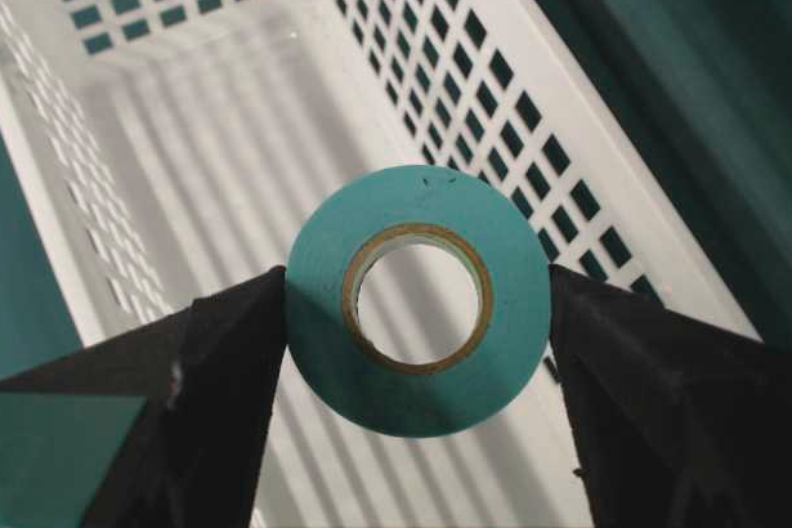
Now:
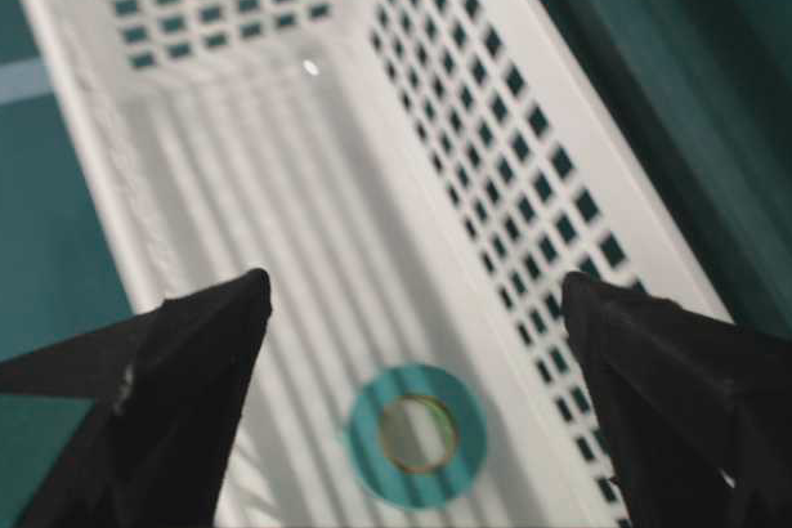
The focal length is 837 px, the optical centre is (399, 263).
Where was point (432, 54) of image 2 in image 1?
[392, 15]
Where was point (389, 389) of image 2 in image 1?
hidden
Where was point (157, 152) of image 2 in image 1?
[122, 136]
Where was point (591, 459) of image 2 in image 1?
hidden
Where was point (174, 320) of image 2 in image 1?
on the gripper
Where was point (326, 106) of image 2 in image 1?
[293, 75]
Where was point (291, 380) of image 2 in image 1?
hidden
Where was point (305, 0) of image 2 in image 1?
out of view
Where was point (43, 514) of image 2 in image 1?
on the gripper
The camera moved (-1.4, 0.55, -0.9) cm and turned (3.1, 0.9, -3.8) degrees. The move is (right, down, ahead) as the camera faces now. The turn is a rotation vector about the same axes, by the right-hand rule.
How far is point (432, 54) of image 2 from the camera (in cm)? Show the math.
In image 1: (392, 15)
Lens distortion: small
With the camera's turn undone = (392, 15) rotated by (-3.1, -0.9, 3.8) degrees = (394, 63)
Shift in x = 394 - 432 = -38 px
Pixels from centre = 394 - 399 = -5 px
Depth = (focal length * move right - pixels from centre * move ahead) / shift = (837 * (-1.4) - (-5) * (-0.9)) / (-38) = (-1171.8 - 4.5) / (-38) = -1176.3 / (-38) = 31.0 cm
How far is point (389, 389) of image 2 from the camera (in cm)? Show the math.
In image 1: hidden, so can't triangulate
Depth: about 31.7 cm
